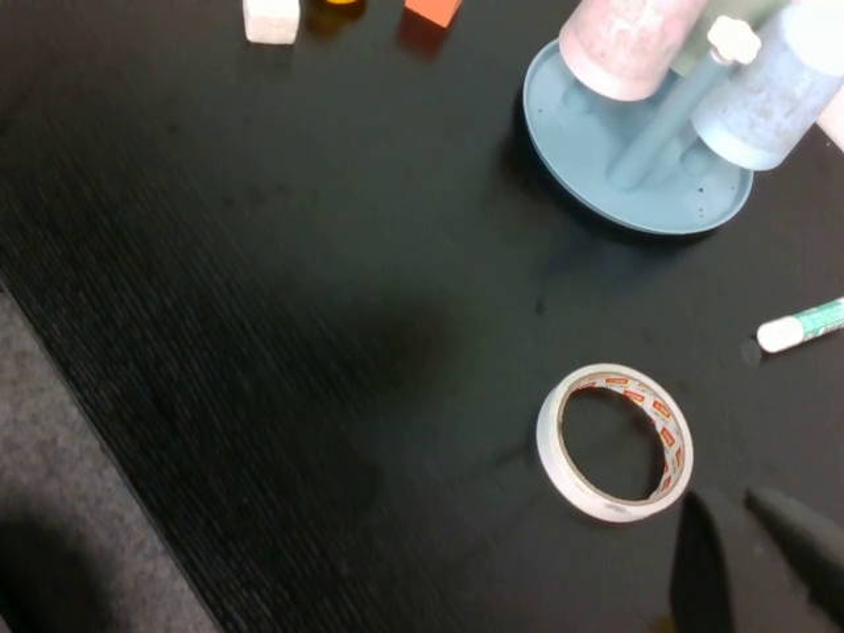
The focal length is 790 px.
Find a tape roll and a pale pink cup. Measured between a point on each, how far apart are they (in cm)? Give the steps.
Tape roll: pixel (620, 379), depth ~ 48.7 cm
Pale pink cup: pixel (620, 45), depth ~ 48.2 cm
Gap in the image plane ~ 20.1 cm
Depth gap = 48.7 - 48.2 = 0.5 cm
Total distance = sqrt(gap in the image plane**2 + depth gap**2) = sqrt(20.1**2 + 0.5**2) = 20.1 cm
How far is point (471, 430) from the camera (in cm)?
45.6
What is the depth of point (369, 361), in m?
0.456
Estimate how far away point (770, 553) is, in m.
0.093
